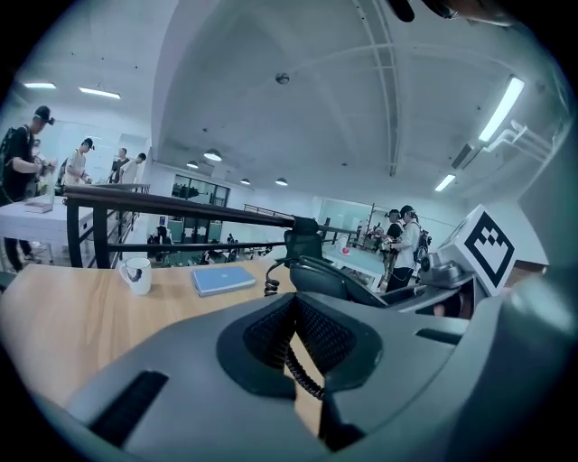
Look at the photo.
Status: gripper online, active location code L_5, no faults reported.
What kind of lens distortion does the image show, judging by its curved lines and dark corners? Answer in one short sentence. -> The image shows wide-angle, fisheye-style distortion.
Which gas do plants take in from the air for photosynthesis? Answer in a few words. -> Carbon dioxide
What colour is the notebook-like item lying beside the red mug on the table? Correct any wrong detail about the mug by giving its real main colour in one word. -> White
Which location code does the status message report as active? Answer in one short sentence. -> The active location code is L_5.
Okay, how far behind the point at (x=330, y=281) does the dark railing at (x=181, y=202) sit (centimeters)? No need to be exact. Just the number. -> 39
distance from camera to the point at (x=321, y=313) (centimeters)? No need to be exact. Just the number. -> 7
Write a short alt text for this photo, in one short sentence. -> A gripper faces a wooden table with a mug and a notebook in a busy indoor space.
